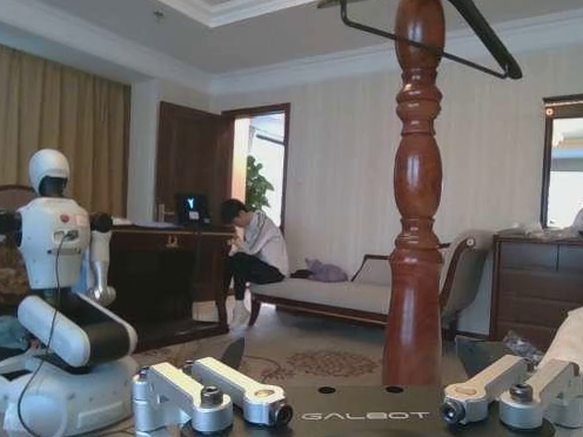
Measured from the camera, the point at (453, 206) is 142 inches away.
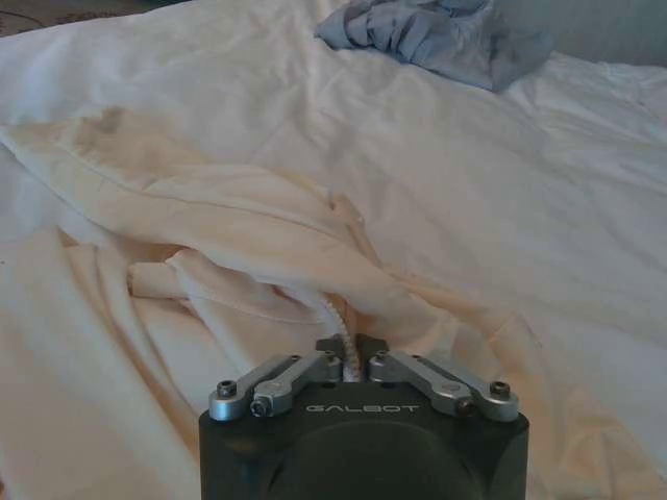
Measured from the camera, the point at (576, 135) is 26 inches away.
